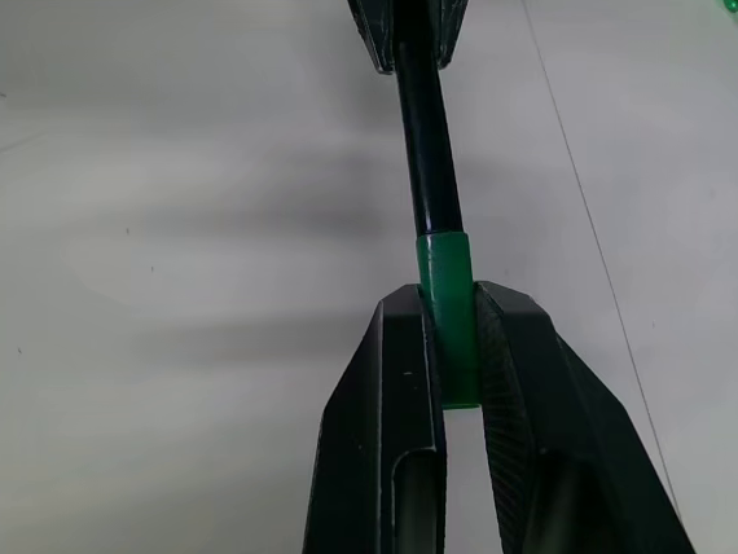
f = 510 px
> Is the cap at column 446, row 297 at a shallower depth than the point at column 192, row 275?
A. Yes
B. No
A. Yes
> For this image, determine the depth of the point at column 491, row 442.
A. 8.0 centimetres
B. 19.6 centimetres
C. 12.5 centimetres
A. 8.0 centimetres
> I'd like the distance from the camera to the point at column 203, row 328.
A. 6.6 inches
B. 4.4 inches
A. 6.6 inches
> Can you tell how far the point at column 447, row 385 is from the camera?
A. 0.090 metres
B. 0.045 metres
A. 0.090 metres
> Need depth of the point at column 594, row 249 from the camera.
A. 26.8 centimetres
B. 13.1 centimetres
A. 26.8 centimetres
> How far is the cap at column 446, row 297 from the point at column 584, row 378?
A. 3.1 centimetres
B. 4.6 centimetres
A. 3.1 centimetres
